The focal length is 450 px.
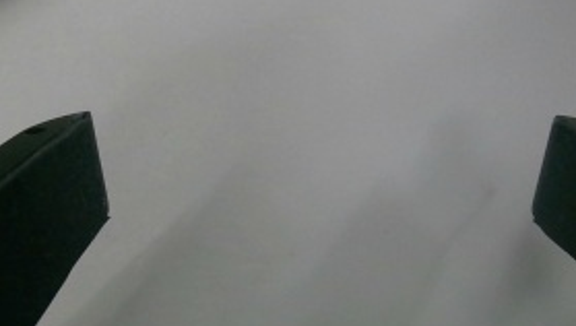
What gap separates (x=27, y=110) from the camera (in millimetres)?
140

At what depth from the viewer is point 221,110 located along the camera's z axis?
138 mm

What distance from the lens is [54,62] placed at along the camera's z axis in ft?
0.482

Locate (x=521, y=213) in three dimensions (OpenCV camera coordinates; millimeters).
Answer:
(63, 14, 122)

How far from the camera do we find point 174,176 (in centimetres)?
13.0

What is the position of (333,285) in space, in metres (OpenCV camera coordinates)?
(0.012, 0.031, 0.116)

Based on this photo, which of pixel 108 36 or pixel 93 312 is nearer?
pixel 93 312

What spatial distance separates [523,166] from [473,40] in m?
0.046

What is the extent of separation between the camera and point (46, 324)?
11.5 centimetres

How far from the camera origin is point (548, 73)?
14.0cm

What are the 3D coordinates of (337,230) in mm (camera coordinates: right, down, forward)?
(13, 18, 122)

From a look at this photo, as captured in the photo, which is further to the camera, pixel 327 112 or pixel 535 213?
pixel 327 112

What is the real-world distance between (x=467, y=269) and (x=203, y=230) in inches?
2.77

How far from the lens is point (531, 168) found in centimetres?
12.7

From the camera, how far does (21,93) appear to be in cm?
14.3

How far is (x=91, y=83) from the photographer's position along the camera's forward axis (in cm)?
14.3

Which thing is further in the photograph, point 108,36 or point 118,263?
point 108,36

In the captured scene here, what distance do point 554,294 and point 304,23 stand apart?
10.7cm

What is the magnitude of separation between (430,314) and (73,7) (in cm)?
15.2

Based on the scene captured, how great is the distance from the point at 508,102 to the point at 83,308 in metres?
0.134
